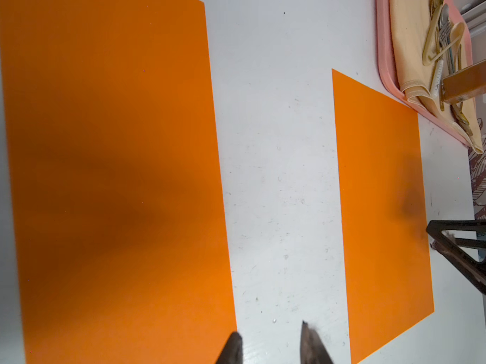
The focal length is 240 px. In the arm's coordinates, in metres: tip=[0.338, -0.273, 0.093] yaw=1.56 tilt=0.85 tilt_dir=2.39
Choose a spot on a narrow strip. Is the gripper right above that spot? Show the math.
Narrow strip: pixel (110, 183)
Spot straight below the gripper: (199, 300)
Error right in the image ≈ -0.053 m
Error up in the image ≈ 0.067 m
Image right, in the arm's axes = (cos(yaw), sin(yaw)) = (cos(1.56), sin(1.56)) = (0.011, 1.000)
Image up, in the arm's axes = (-sin(yaw), cos(yaw)) = (-1.000, 0.011)
Move = error right * image right + error up * image up = -0.053 * (0.011, 1.000) + 0.067 * (-1.000, 0.011) = (-0.068, -0.052) m
New position = tip + move = (0.338, -0.273) + (-0.068, -0.052) = (0.270, -0.325) m
Distance to move = sqrt((-0.068)^2 + (-0.052)^2) = 0.086 m
Lined up (within 0.02 m)? 0.086 >= 0.02, so no
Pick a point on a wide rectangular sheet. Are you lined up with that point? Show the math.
Wide rectangular sheet: pixel (381, 219)
Spot straight below the gripper: (199, 300)
Error right in the image ≈ 0.229 m
Error up in the image ≈ 0.058 m
Image right, in the arm's axes = (cos(yaw), sin(yaw)) = (cos(1.56), sin(1.56)) = (0.011, 1.000)
Image up, in the arm's axes = (-sin(yaw), cos(yaw)) = (-1.000, 0.011)
Move = error right * image right + error up * image up = 0.229 * (0.011, 1.000) + 0.058 * (-1.000, 0.011) = (-0.055, 0.230) m
New position = tip + move = (0.338, -0.273) + (-0.055, 0.230) = (0.283, -0.043) m
Distance to move = sqrt((-0.055)^2 + 0.230^2) = 0.236 m
Lined up (within 0.02 m)? 0.236 >= 0.02, so no
